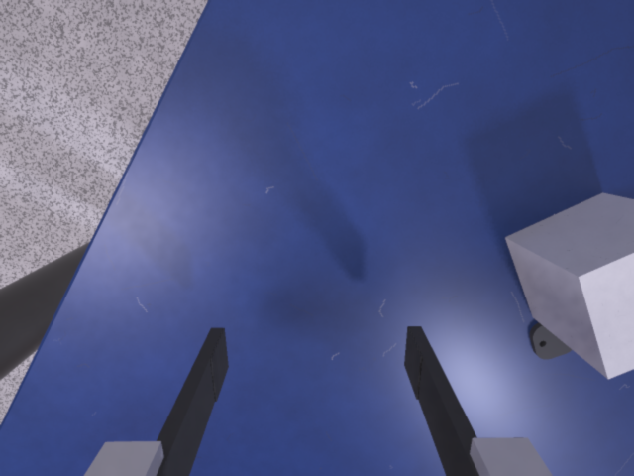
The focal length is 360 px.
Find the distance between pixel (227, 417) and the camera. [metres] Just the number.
0.217
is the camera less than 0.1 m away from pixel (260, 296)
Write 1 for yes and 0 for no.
0
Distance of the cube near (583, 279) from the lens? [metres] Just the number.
0.140
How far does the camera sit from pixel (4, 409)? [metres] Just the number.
1.096
